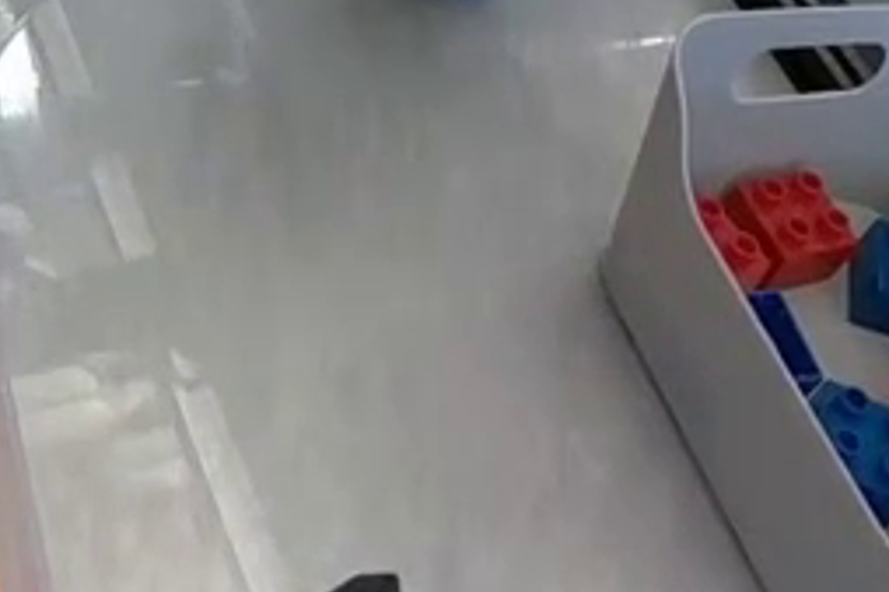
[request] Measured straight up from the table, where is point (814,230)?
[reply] approximately 25 mm
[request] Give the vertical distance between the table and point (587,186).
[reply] approximately 0 mm
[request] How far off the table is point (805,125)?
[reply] approximately 43 mm
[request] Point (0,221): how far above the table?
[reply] approximately 0 mm
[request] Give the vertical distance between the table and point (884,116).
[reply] approximately 47 mm
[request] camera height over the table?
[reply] approximately 254 mm
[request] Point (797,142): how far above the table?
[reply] approximately 37 mm
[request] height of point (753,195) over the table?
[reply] approximately 25 mm
